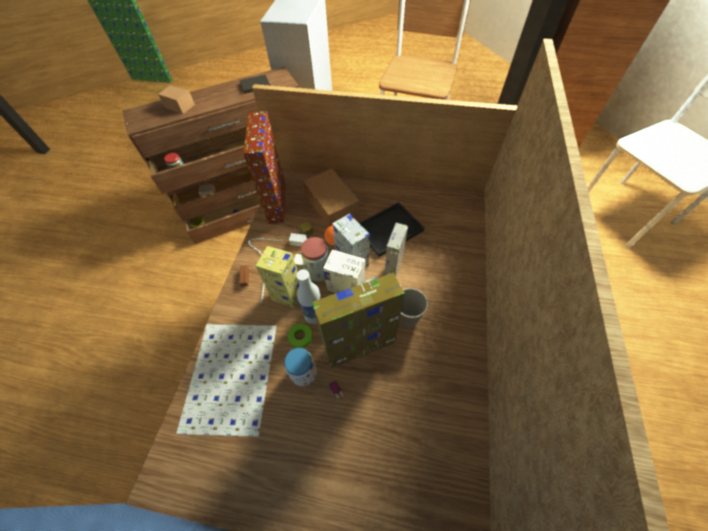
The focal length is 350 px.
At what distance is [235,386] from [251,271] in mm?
368

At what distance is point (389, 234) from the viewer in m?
1.21

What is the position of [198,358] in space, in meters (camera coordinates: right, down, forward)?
(-0.439, 0.264, 0.989)

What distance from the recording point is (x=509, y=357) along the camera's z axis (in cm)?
80.1

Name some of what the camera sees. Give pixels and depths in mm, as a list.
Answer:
- box [265,166]: 1038 mm
- jar [300,366]: 864 mm

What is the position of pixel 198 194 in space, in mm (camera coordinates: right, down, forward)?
(-960, -440, 2162)

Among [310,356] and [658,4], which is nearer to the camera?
[310,356]

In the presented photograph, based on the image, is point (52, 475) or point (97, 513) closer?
point (97, 513)

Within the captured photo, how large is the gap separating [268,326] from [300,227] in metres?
0.36

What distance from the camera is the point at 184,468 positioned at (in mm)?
842

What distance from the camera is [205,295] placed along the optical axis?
193.7 cm

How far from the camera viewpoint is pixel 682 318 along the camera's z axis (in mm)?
1790

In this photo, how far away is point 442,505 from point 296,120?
1197mm

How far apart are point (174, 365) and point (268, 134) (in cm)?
126.1

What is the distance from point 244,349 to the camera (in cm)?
100.2

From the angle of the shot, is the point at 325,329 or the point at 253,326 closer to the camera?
the point at 325,329

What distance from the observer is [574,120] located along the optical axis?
2238 mm

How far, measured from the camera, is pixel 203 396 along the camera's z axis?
93.2 centimetres
